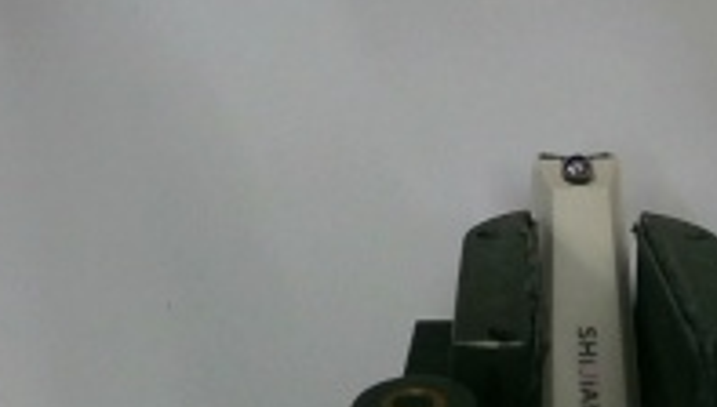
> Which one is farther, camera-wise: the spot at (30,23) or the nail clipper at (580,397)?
The spot at (30,23) is farther.
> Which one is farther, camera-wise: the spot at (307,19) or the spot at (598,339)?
The spot at (307,19) is farther.
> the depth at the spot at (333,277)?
12.9 cm or so.
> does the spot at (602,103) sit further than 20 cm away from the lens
No.
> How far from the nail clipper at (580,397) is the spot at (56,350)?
My estimate is 9.0 cm.
